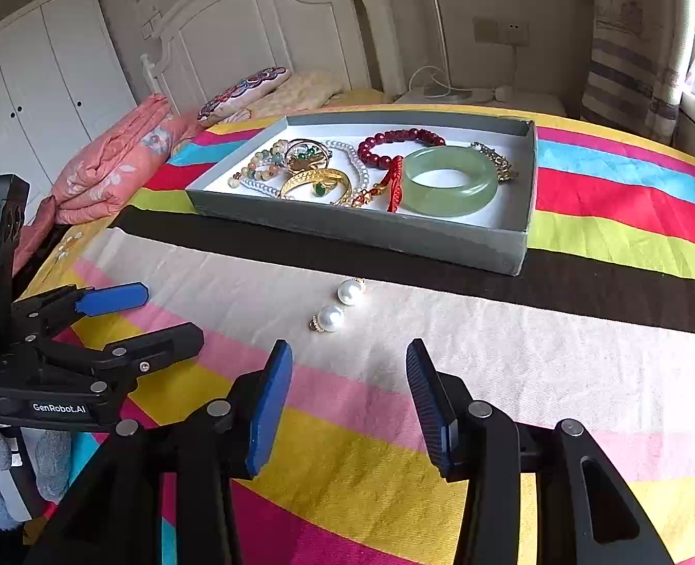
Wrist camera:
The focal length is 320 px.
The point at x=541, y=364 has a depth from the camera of 124 mm.
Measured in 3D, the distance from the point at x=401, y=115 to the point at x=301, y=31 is 1001 mm.
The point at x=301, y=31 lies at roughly 897 mm from the camera.
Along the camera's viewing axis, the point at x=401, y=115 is 288 mm out.
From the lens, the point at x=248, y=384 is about 92 mm away.
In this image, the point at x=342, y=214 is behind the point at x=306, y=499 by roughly 77 mm.
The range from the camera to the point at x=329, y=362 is 154 mm.
